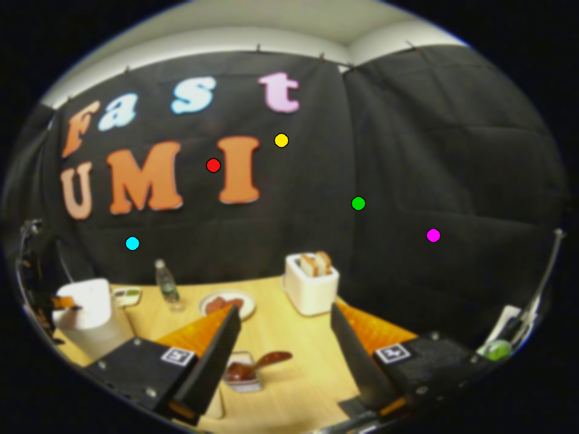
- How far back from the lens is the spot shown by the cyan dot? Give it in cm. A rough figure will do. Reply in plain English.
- The z-distance from the camera to the spot shown by the cyan dot is 66 centimeters.
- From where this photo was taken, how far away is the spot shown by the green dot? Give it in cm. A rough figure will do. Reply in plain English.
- The z-distance from the camera to the spot shown by the green dot is 92 centimeters.
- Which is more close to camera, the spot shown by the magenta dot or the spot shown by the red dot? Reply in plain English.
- Comparing how far the spot shown by the magenta dot and the spot shown by the red dot are from the camera, the nearer is the spot shown by the magenta dot.
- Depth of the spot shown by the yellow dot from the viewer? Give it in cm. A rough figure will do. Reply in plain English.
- The spot shown by the yellow dot is at a depth of 79 centimeters.
